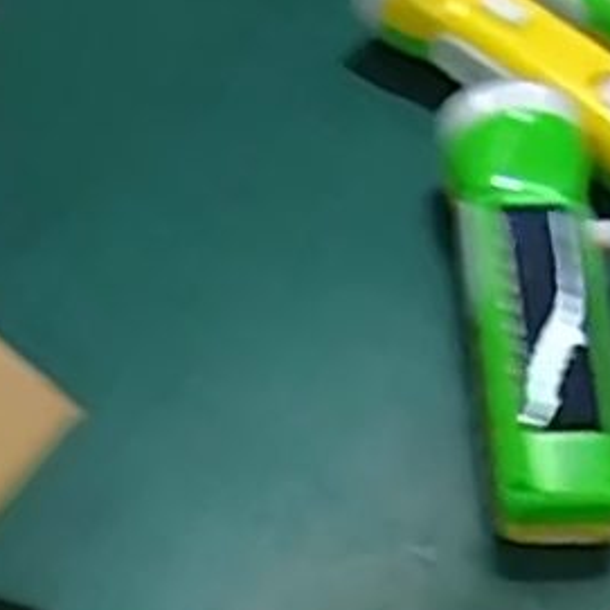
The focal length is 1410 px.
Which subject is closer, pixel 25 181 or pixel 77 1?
pixel 25 181

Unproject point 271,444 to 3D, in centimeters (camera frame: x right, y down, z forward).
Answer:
(-1.1, 4.7, 48.1)

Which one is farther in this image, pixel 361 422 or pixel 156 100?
pixel 156 100

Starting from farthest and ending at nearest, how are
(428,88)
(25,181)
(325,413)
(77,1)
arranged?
(77,1) > (25,181) > (428,88) > (325,413)

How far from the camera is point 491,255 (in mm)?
481

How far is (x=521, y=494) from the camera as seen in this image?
0.433m

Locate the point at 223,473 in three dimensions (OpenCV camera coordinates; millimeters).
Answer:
(-27, 56, 474)

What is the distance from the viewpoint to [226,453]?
478mm

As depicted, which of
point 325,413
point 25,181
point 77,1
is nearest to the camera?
point 325,413

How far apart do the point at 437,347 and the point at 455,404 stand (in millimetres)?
25

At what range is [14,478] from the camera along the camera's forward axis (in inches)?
15.13

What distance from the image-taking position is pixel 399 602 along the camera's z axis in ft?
1.451

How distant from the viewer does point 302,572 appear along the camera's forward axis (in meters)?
0.451

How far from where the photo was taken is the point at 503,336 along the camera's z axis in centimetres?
46.3

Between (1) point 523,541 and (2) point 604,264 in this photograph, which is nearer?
(1) point 523,541

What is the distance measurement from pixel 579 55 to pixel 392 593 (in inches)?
9.12

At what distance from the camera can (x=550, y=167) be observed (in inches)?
19.65

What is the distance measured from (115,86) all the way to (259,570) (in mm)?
322

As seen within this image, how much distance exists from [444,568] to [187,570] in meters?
0.081

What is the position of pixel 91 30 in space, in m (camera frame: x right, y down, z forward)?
(-0.109, -0.140, 0.724)

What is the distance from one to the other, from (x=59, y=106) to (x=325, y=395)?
0.942 feet

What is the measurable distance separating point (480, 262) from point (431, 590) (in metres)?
0.112

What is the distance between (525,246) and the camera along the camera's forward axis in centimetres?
47.5
